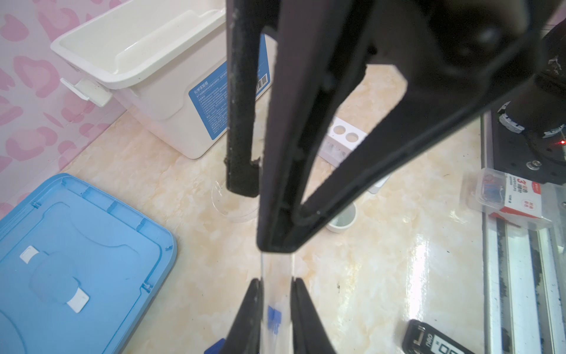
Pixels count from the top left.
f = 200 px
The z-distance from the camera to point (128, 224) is 317 mm.
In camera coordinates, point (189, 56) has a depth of 258 mm.
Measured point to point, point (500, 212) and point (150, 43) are 615 mm apart.
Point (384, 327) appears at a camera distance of 211 mm.
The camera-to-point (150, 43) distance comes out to 393 mm.
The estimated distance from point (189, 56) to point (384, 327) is 378 mm.
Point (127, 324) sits 240 mm from the camera.
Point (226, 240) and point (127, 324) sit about 144 mm from each other.
